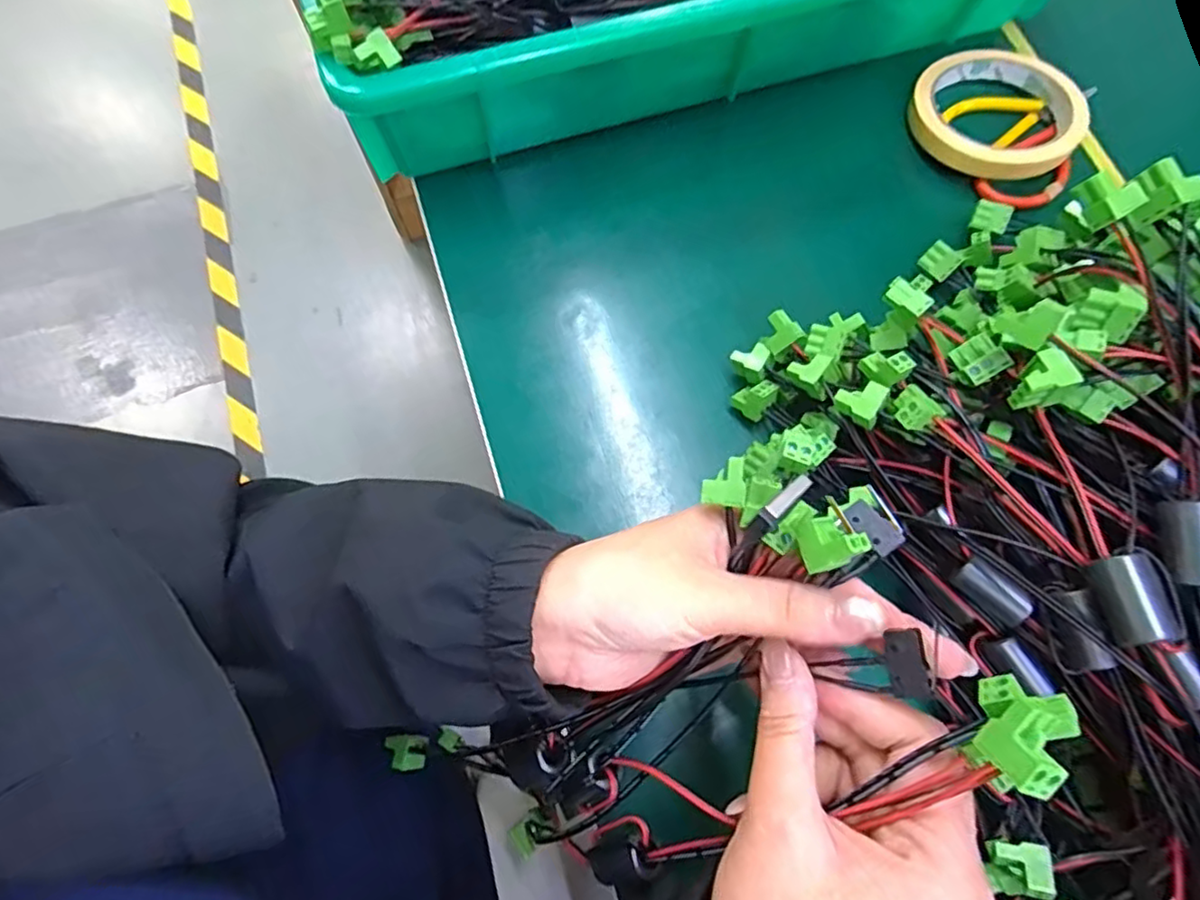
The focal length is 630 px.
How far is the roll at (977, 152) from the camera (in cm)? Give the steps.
Edges: (906, 115), (1090, 115)
Physical size ≈ 11.0 cm
Size in the image = 1090 - 906 = 184 px
Distance from the camera = focal length × physical size / size in the image = 630 × 11.0 / 184 = 37.7 cm
